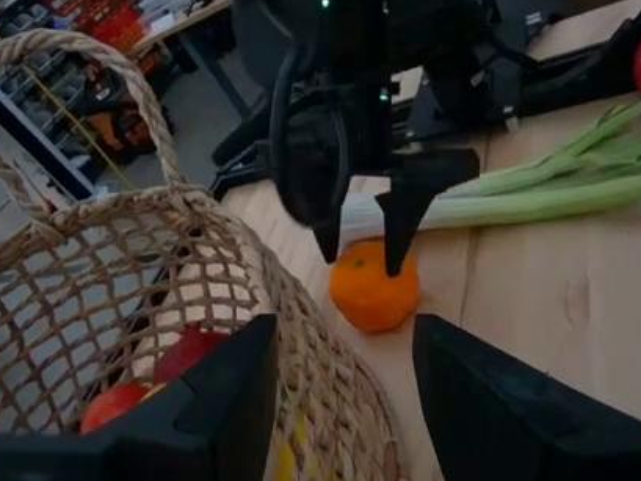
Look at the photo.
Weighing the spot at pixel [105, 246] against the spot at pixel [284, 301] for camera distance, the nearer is the spot at pixel [284, 301].
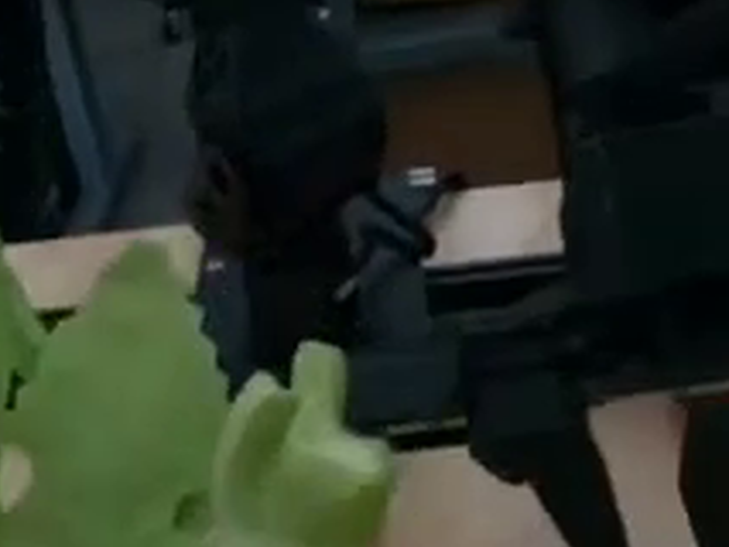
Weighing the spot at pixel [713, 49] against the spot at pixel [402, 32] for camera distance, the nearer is the spot at pixel [713, 49].
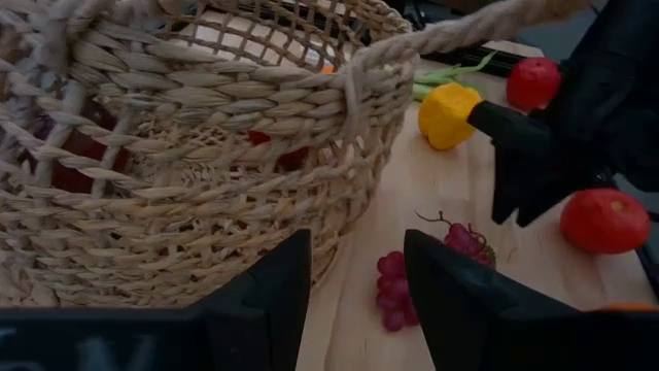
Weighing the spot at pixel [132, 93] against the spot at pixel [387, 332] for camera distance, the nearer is the spot at pixel [132, 93].
